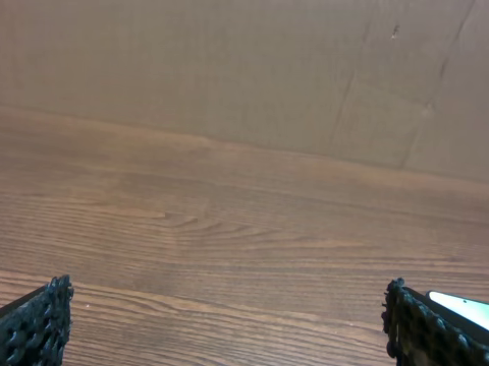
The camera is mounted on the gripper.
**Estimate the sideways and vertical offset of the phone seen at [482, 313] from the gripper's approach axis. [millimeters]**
Right: 246 mm, down: 183 mm

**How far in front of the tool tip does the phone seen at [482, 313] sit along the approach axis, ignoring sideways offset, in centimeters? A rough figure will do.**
16 cm

